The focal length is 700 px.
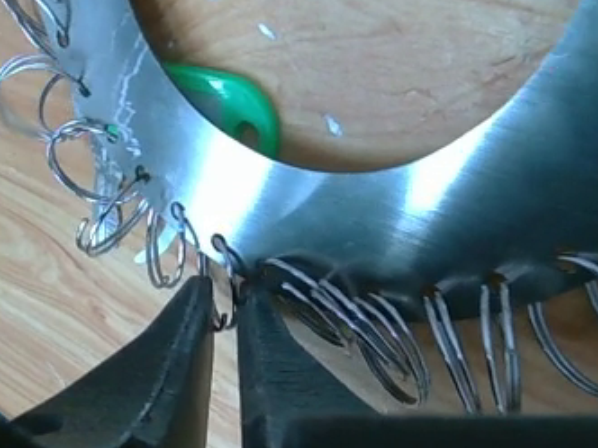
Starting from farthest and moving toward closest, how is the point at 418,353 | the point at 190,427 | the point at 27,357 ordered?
the point at 27,357 > the point at 418,353 > the point at 190,427

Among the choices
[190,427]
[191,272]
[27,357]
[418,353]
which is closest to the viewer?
[190,427]

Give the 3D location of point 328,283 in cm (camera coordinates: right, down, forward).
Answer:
(0.5, 1.1, 13.3)

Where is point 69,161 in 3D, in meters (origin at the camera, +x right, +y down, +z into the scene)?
(-0.058, -0.016, 0.174)

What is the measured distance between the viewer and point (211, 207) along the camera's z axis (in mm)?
144

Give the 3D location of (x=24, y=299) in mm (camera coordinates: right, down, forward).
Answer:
(-85, 23, 213)

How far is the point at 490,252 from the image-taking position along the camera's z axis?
0.112 metres

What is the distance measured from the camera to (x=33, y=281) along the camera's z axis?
0.678 feet

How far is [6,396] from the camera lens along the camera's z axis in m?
0.246

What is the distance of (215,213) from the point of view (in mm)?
144

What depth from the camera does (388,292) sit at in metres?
0.126

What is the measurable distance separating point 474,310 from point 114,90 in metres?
0.087

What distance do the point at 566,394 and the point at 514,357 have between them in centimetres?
1.1

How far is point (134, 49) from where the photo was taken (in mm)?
141

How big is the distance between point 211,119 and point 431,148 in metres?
0.045

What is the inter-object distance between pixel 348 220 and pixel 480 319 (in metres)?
0.028

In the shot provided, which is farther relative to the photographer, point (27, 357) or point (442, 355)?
point (27, 357)

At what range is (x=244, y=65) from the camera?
0.132 meters

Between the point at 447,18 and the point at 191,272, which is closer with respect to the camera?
the point at 447,18

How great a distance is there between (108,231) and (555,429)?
151mm

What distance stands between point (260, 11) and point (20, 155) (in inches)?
3.74

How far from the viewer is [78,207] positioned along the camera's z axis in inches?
7.06

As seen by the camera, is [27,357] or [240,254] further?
[27,357]
